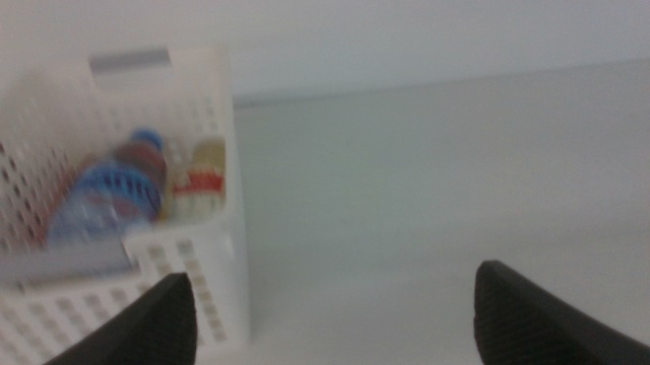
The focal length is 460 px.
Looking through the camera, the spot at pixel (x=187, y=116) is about 0.48 metres away.
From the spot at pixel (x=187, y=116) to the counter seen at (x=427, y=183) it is 0.26 metres.
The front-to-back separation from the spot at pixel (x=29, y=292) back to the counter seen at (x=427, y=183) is 0.21 metres.
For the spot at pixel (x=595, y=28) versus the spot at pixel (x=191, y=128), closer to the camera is the spot at pixel (x=191, y=128).
